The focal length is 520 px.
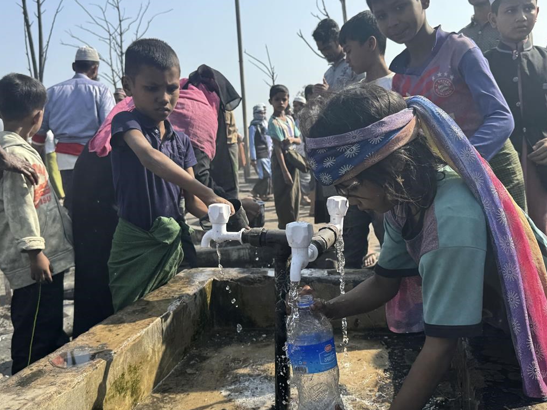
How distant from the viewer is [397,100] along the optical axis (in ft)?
5.09

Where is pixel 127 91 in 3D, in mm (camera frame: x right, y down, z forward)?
(-801, -622, 2853)

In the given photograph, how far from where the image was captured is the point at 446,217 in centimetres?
142

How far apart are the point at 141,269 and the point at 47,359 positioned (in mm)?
875

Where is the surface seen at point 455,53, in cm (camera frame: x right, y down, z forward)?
(88, -73, 250)

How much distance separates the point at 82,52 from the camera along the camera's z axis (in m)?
5.26

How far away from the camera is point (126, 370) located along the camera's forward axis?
6.45 feet

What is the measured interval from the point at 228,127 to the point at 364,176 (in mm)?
5830

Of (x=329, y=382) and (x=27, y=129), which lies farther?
(x=27, y=129)

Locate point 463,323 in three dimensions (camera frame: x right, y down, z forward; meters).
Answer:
(0.50, 0.31, 1.36)

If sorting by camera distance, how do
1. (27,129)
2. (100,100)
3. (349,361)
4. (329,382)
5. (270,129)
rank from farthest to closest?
(270,129), (100,100), (27,129), (349,361), (329,382)

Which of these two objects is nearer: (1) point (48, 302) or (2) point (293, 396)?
(2) point (293, 396)

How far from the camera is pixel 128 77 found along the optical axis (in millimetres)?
2747

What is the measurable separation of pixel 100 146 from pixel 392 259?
6.11ft

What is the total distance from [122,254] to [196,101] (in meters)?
1.21

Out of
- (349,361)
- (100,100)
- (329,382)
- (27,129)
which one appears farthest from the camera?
(100,100)

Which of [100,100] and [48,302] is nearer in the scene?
[48,302]

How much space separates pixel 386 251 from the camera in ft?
6.12

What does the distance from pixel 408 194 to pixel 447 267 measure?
26cm

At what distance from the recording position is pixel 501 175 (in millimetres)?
2540

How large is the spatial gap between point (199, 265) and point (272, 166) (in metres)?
2.67

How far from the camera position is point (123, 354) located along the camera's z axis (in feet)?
6.33

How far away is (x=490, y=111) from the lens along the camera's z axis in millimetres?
2361
